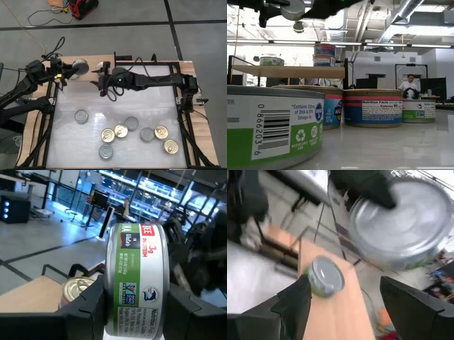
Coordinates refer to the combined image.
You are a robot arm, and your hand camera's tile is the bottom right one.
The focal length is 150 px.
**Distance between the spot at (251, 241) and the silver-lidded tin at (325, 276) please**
The segment joining the spot at (251, 241) and the silver-lidded tin at (325, 276) has a length of 11.2 inches.

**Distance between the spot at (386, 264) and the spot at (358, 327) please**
The segment joining the spot at (386, 264) and the spot at (358, 327) has a length of 9.6 inches.

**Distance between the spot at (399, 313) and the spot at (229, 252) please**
The segment joining the spot at (399, 313) and the spot at (229, 252) has a length of 17.5 inches.

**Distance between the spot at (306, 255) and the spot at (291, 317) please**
The segment joining the spot at (306, 255) and the spot at (291, 317) has a length of 11.6 inches.

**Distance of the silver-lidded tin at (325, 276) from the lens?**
The depth at the silver-lidded tin at (325, 276) is 11.0 inches.

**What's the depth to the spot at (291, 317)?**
The camera's distance to the spot at (291, 317) comes out to 2.7 inches.

